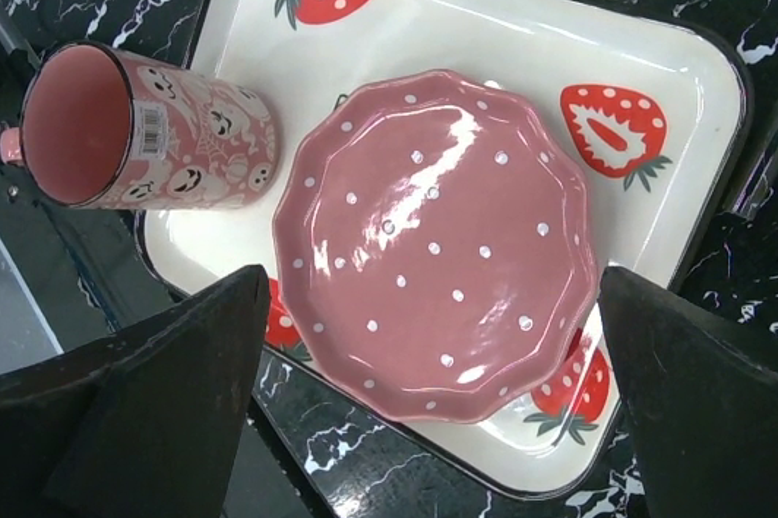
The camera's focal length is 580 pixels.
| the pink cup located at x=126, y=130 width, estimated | 81 mm |
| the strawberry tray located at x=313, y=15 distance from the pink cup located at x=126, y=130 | 151 mm |
